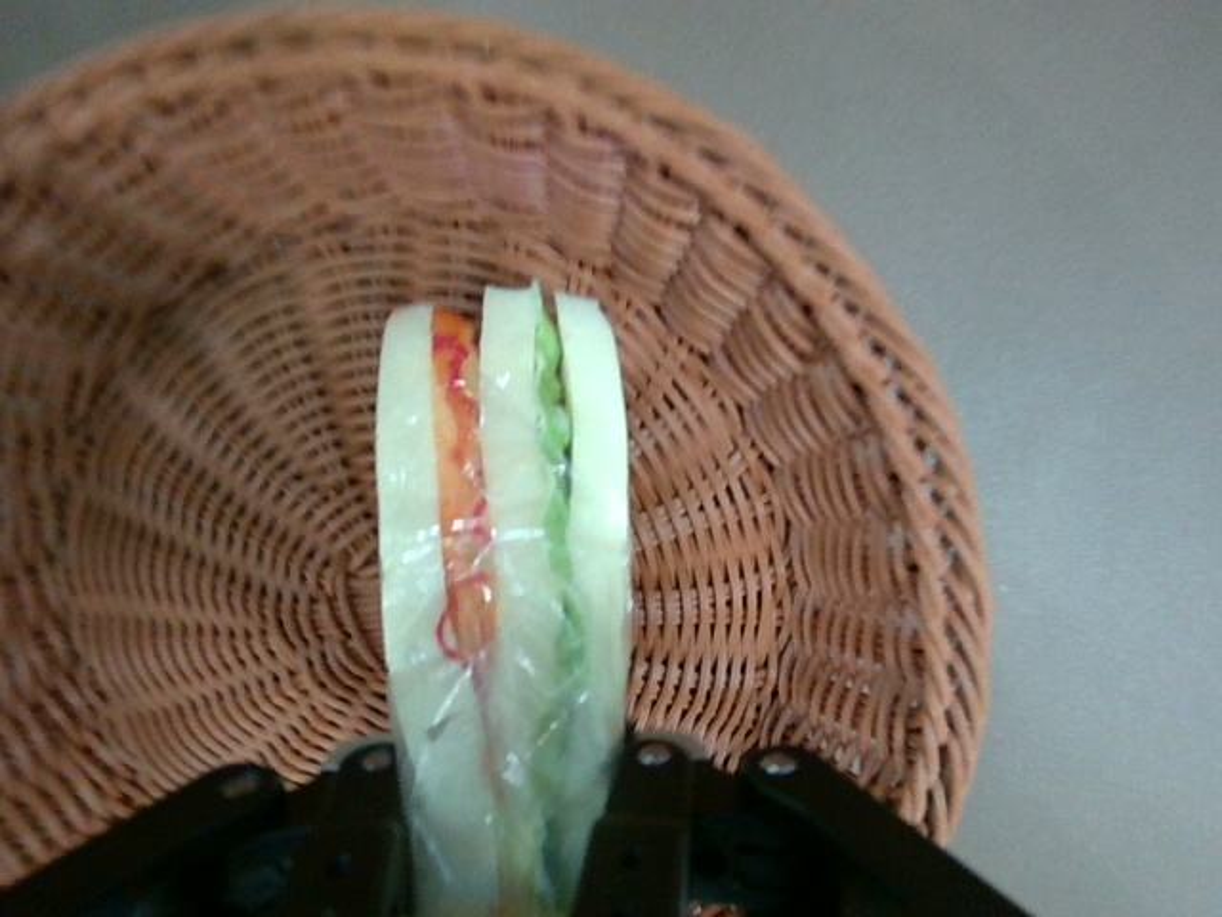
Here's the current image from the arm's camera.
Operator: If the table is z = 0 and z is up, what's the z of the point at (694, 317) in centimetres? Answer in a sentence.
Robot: Its height is 2.3 cm.
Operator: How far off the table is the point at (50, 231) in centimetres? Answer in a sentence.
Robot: It's 4.6 cm up.
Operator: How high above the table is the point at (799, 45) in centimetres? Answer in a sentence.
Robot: It's 0.0 cm up.
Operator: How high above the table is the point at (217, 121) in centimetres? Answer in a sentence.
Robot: It's 5.0 cm up.
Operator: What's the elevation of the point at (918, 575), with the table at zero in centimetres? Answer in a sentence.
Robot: Its height is 5.6 cm.
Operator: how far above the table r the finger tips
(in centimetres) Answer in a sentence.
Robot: The tips are 6.9 cm up.
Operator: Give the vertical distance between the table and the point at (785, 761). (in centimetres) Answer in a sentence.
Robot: Its height is 11.5 cm.
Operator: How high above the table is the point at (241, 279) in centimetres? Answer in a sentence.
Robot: It's 1.8 cm up.
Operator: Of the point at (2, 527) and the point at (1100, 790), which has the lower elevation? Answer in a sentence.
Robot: It's the point at (1100, 790).
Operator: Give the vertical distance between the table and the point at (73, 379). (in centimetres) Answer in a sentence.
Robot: Its height is 2.2 cm.
